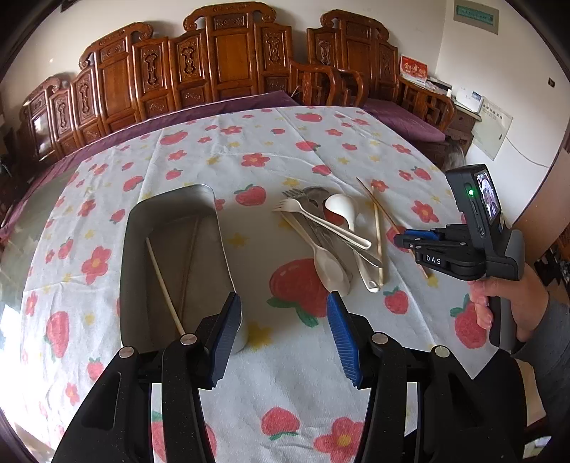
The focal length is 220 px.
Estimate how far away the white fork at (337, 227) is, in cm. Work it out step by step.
True size ≈ 13.8 cm
Edge pixels: (279, 202), (371, 242)
Size in the image = √((371 - 279)² + (242 - 202)²) = 100 px
Distance = focal length · true size / size in the image = 220 · 13.8 / 100 = 30.4 cm
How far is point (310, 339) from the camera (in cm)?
20.9
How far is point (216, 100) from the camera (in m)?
1.009
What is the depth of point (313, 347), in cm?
20.3
